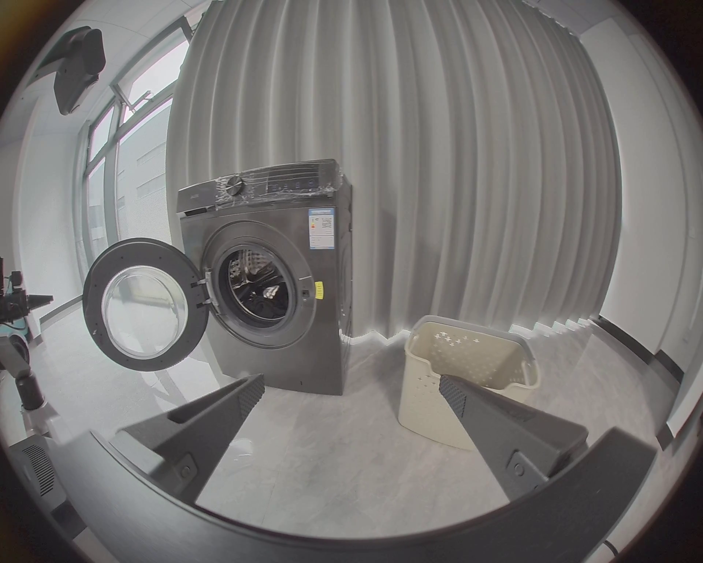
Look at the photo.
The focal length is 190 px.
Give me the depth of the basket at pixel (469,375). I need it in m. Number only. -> 0.609
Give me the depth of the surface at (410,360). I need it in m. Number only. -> 0.473
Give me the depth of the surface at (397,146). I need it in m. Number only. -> 0.742
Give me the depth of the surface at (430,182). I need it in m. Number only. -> 0.824
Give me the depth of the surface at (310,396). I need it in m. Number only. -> 0.712
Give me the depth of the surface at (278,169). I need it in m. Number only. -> 0.453
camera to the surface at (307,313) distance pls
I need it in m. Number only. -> 0.589
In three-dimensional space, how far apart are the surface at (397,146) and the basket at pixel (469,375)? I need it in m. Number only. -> 1.006
